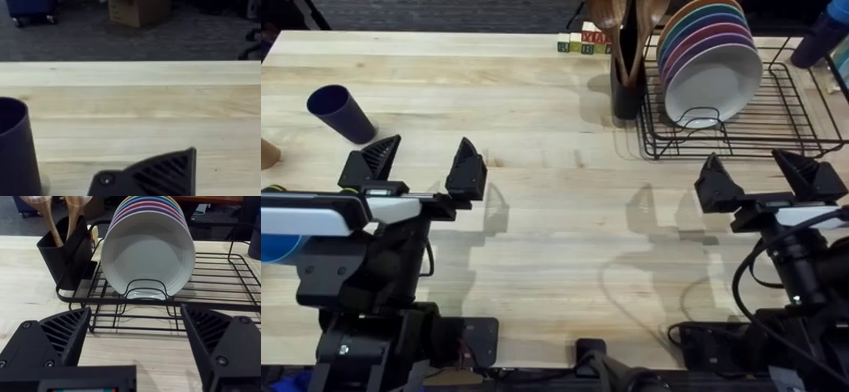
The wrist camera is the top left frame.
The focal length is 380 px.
Relative to the camera, pixel column 1, row 35 is deeper than pixel column 102, row 168 by 2.21 m.
Pixel column 173, row 31 is at a depth of 2.48 m.
Depth-wise, of pixel column 164, row 14 and pixel column 189, row 69, the nearer is pixel column 189, row 69.
Pixel column 189, row 27 appears at a camera distance of 2.50 m.
The distance between the lens and pixel column 74, row 31 is 2.59 m.
As the crow flies, pixel column 102, row 168 to pixel column 173, row 31 is 2.15 m.
A string stretched from pixel column 1, row 35 to pixel column 189, row 27 would measure 1.20 m.
